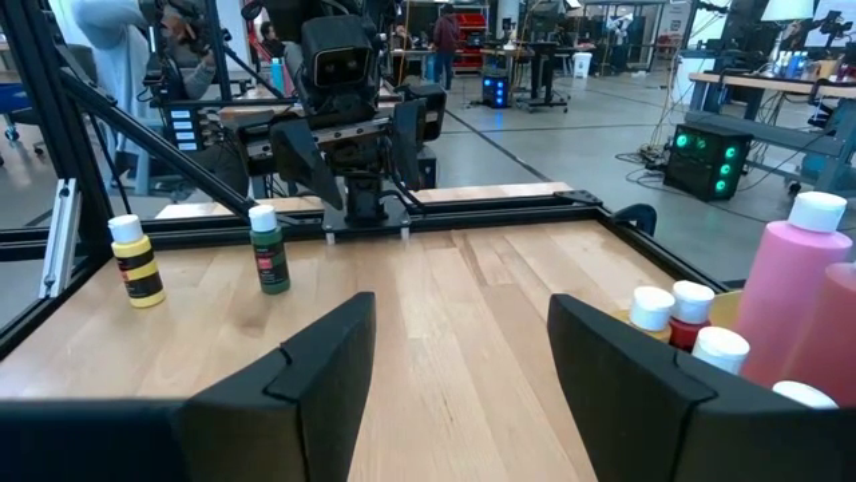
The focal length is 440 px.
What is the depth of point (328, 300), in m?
0.489
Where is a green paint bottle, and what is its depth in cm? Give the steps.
Pixel: (265, 233)
Edge pixels: (260, 205), (278, 291)
Apparent span = √((278 − 260)² + (291 − 205)²) = 88 px
Real span ≈ 10.2 cm
Depth = focal length × real span ÷ apparent span = 440 × 10.2 ÷ 88 = 51.0 cm
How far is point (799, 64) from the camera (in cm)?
277.6
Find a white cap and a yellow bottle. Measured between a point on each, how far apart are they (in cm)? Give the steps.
White cap: pixel (819, 208), depth ≈ 30.5 cm
Yellow bottle: pixel (131, 245), depth ≈ 44.9 cm
Difference in the image plane ≈ 58.5 cm
Depth difference = 44.9 − 30.5 = 14.4 cm
Distance = √(difference in the image plane² + depth difference²) = √(58.5² + 14.4²) = 60.2 cm
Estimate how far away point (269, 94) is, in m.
1.952
